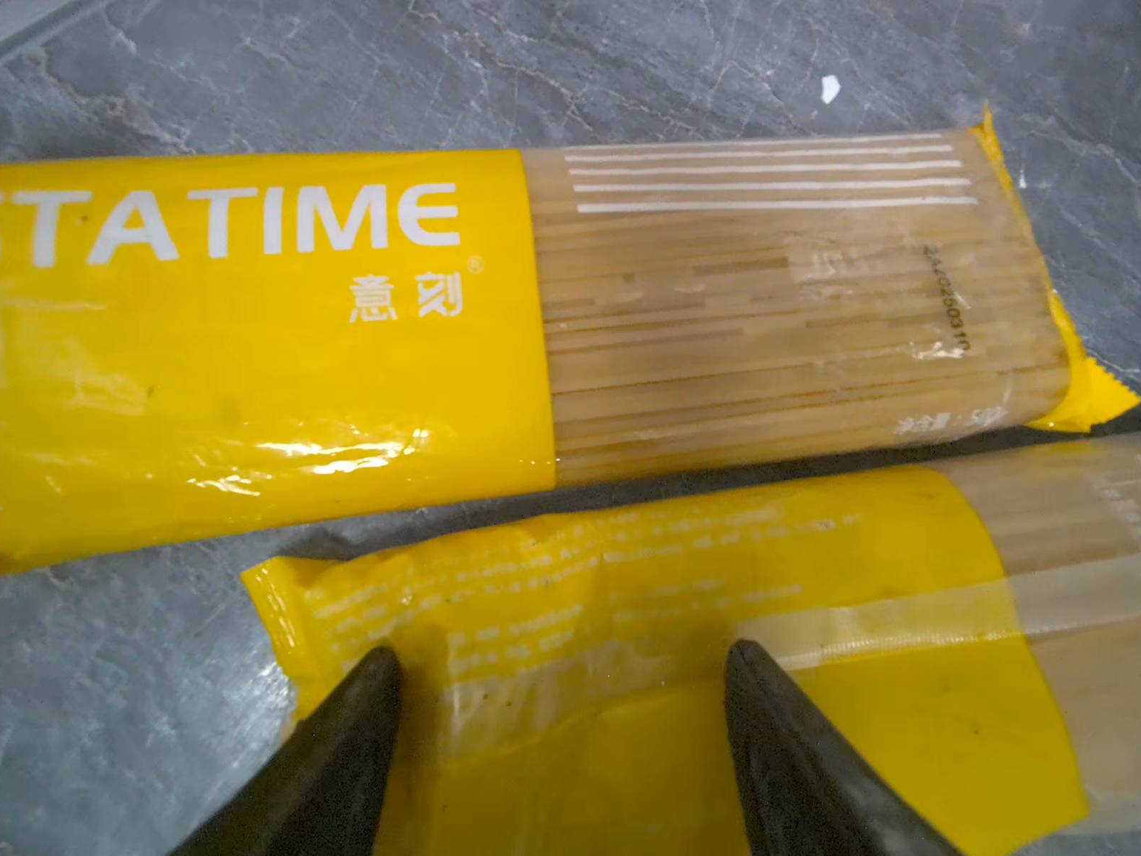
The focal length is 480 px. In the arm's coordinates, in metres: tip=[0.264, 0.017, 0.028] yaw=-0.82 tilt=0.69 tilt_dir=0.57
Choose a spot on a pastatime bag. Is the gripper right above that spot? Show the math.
Pastatime bag: at (250, 335)
Going straight down, the gripper lands at: (559, 684)
Gap right in the image ≈ -0.062 m
Gap up in the image ≈ 0.063 m
Image right, in the arm's axes = (cos(yaw), sin(yaw)) = (cos(-0.82), sin(-0.82)) = (0.682, -0.731)
Image up, in the arm's axes = (-sin(yaw), cos(yaw)) = (0.731, 0.682)
Move = gap right * image right + gap up * image up = -0.062 * (0.682, -0.731) + 0.063 * (0.731, 0.682) = (0.004, 0.088) m
Target = tip + move = (0.264, 0.017) + (0.004, 0.088) = (0.268, 0.105) m
Distance to move = sqrt(0.004^2 + 0.088^2) = 0.088 m
Lined up (within 0.02 m)? 0.088 >= 0.02, so no
